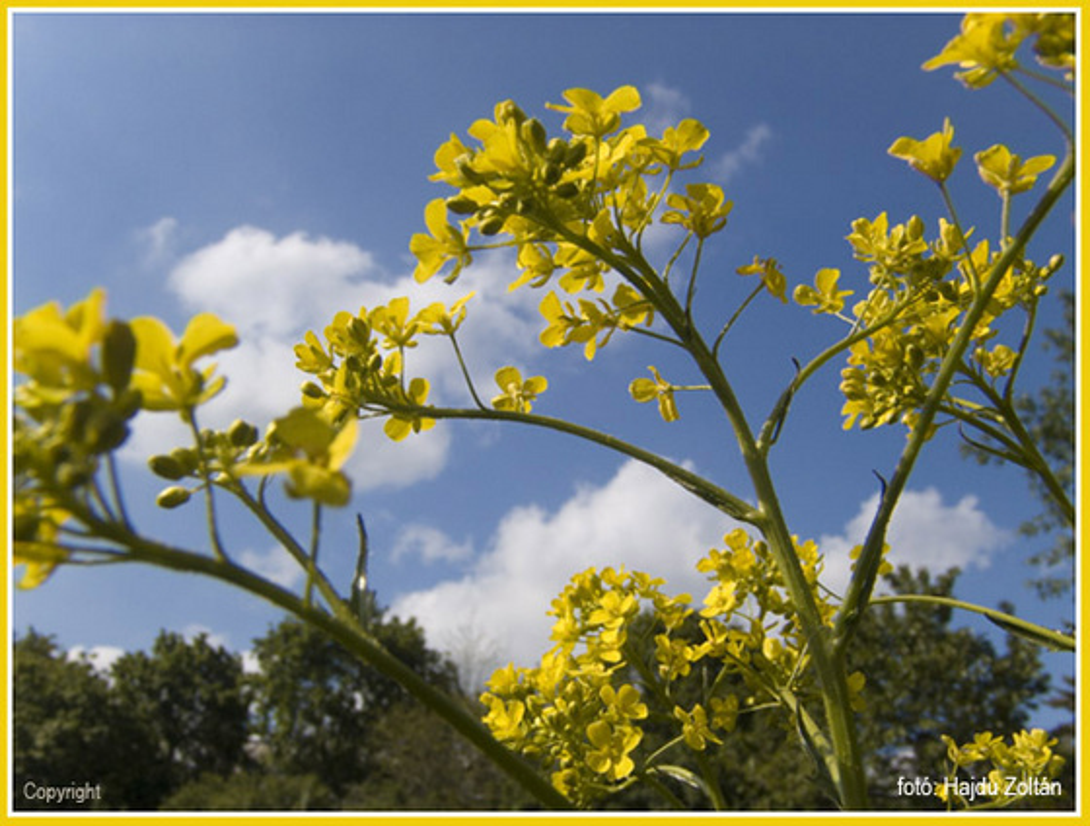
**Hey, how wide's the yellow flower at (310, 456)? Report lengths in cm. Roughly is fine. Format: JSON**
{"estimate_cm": 1}

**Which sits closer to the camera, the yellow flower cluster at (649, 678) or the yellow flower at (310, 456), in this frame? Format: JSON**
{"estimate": "yellow flower"}

